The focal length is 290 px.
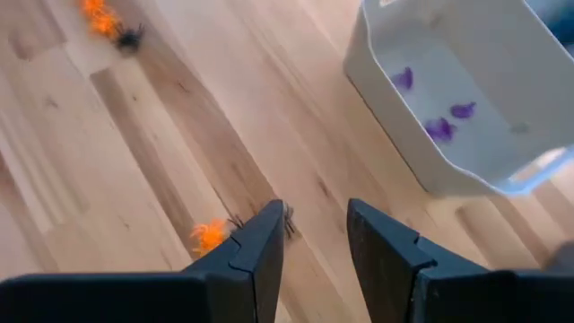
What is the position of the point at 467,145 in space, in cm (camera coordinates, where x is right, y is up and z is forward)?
(18.1, 1.7, 29.9)

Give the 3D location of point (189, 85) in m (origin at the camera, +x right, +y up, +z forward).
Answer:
(-0.097, 0.073, 0.277)

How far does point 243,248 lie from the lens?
0.223 feet

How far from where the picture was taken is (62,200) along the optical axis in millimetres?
238

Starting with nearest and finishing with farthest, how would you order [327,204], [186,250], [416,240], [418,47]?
[416,240], [186,250], [327,204], [418,47]

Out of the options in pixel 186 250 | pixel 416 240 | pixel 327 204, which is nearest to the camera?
pixel 416 240

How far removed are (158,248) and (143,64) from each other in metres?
0.17

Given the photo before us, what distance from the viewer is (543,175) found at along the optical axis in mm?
209

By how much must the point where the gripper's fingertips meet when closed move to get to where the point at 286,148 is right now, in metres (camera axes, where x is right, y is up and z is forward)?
(-0.015, 0.031, 0.165)

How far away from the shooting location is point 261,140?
273mm

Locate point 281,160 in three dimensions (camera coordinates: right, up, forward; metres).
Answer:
(-0.010, 0.002, 0.270)

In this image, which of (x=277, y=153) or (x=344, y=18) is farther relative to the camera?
(x=344, y=18)

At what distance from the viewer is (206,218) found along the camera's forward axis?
249mm

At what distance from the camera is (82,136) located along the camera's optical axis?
0.829ft

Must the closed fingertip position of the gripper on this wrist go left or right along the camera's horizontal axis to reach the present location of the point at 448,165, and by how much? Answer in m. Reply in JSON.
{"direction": "right", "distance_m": 0.112}

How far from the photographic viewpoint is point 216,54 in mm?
289

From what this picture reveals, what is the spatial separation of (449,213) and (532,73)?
14.8cm

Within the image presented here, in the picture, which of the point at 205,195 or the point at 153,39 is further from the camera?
the point at 153,39

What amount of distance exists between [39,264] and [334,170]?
9.96 inches

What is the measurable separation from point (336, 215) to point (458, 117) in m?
0.17

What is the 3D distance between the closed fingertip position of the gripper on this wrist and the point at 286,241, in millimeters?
153

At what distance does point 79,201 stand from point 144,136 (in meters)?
0.07

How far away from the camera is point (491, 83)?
0.30 metres

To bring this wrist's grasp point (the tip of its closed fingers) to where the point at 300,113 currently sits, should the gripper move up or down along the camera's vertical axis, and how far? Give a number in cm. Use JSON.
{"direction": "up", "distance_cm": 6.6}

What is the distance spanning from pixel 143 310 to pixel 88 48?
1.052 feet

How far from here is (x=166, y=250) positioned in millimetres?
239
